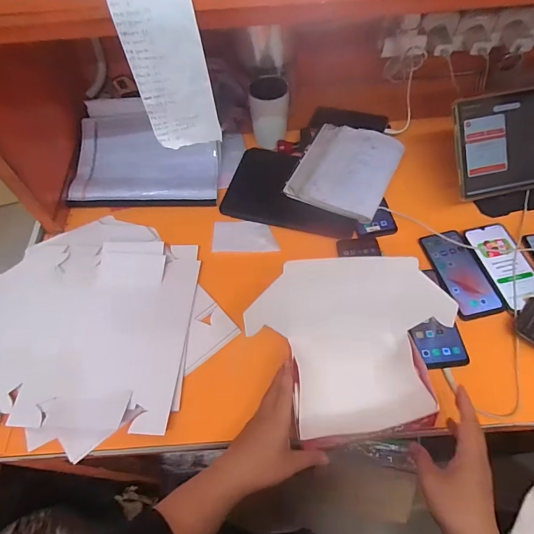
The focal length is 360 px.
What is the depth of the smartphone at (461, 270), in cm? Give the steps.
Edge pixels: (435, 235), (484, 316)
Actual size parallel to the image plane: about 16.0 cm
Size in the image = sqrt((484 - 435)^2 + (316 - 235)^2) = 95 px
Depth = focal length * actual size / size in the image = 360 * 16.0 / 95 = 60.6 cm
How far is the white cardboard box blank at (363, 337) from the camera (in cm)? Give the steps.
Edge pixels: (243, 317), (456, 317)
Actual size parallel to the image plane: about 27.8 cm
Size in the image = 456 - 243 = 213 px
Depth = focal length * actual size / size in the image = 360 * 27.8 / 213 = 47.0 cm
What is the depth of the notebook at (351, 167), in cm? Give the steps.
Edge pixels: (365, 129), (326, 210)
Actual size parallel to the image plane: about 17.6 cm
Size in the image = sqrt((365 - 326)^2 + (210 - 129)^2) = 90 px
Depth = focal length * actual size / size in the image = 360 * 17.6 / 90 = 70.4 cm
